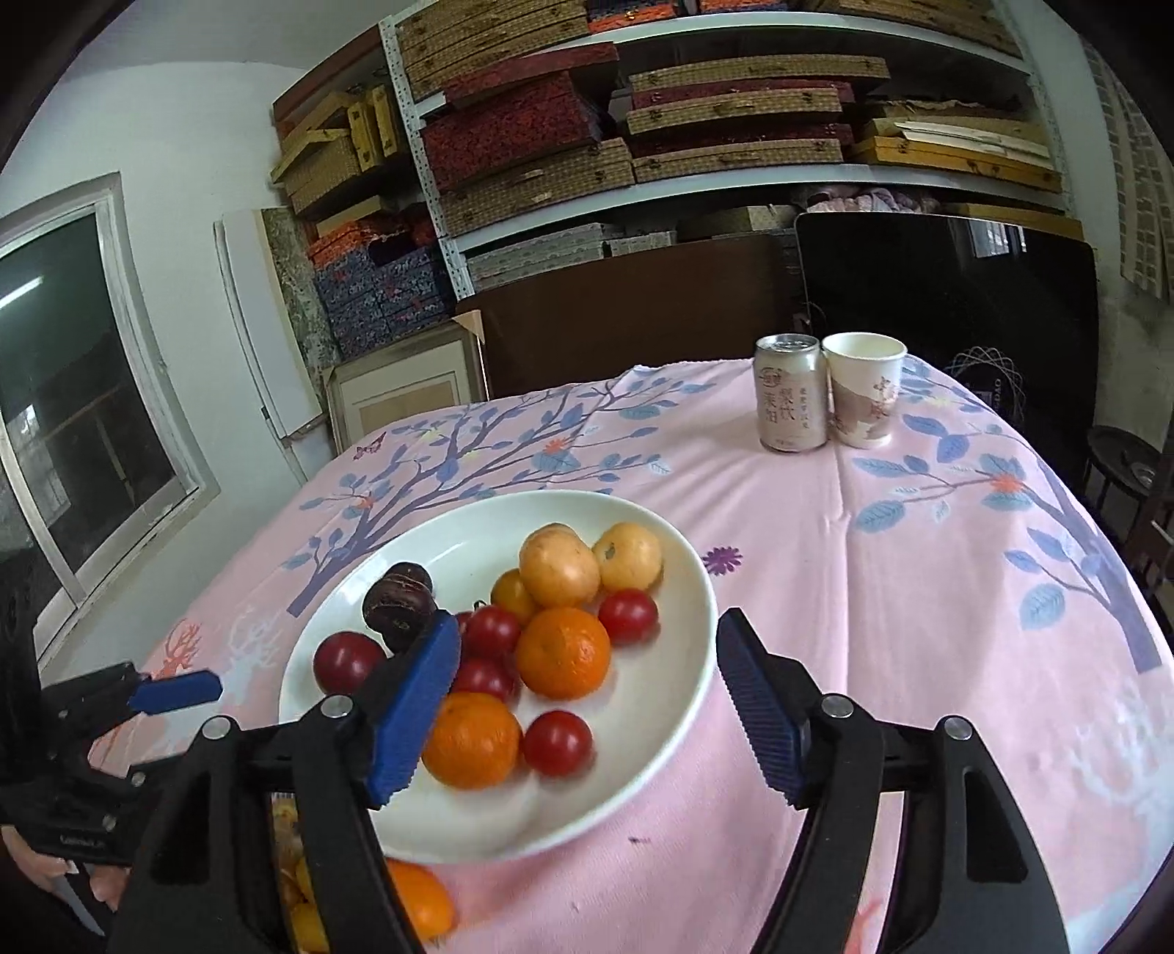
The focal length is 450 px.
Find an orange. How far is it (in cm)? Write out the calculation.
Position in the image: (564, 647)
Opposite edges: (515, 653), (610, 653)
Size in pixels = 610 − 515 = 95 px
Physical size ≈ 4.4 cm
Distance from the camera = focal length × physical size ÷ size in pixels = 450 × 4.4 ÷ 95 = 20.8 cm
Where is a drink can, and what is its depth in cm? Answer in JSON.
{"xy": [789, 362], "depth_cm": 31.7}
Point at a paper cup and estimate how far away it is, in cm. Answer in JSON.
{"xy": [862, 359], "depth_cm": 28.2}
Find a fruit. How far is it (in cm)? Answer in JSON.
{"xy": [475, 740], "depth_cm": 15.9}
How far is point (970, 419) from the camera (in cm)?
29.7
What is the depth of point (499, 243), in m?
1.129
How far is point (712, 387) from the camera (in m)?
0.496
